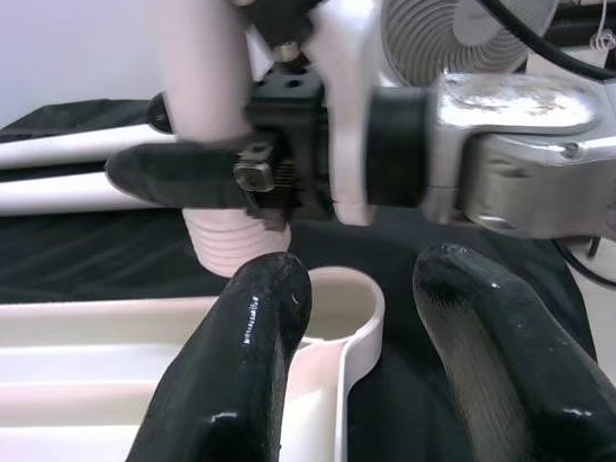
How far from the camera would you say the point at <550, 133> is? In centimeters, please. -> 14.2 centimeters.
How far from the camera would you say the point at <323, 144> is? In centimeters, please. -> 16.2 centimeters.
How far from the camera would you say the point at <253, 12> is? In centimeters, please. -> 13.5 centimeters.
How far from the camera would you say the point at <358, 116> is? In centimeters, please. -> 14.9 centimeters.
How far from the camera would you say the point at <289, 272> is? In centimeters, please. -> 9.1 centimeters.
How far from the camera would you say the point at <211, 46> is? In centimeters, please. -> 15.1 centimeters.
